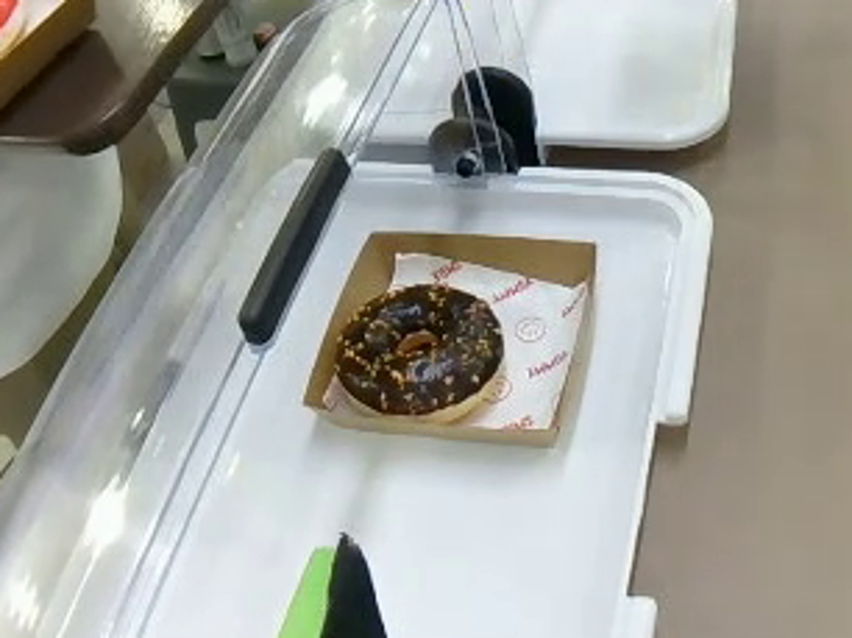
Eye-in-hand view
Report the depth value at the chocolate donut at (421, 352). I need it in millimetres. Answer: Its depth is about 547 millimetres.
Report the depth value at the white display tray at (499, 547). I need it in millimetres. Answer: Its depth is about 480 millimetres.
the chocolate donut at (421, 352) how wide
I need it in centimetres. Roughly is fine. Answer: 9 centimetres wide.
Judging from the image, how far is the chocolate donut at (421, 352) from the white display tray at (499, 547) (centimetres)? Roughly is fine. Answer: I get 12 centimetres.
